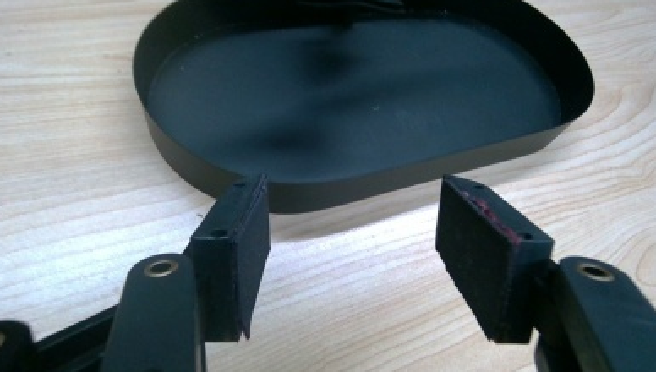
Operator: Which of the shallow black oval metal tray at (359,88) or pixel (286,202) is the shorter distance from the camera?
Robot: Pixel (286,202)
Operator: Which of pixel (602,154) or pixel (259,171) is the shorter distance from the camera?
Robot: Pixel (259,171)
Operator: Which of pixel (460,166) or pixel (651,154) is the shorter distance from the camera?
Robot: Pixel (460,166)
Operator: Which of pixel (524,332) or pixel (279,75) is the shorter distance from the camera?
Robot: Pixel (524,332)
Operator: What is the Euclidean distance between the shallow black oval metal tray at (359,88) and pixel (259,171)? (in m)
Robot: 0.093 m
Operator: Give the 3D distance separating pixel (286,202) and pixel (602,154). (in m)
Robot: 0.231 m
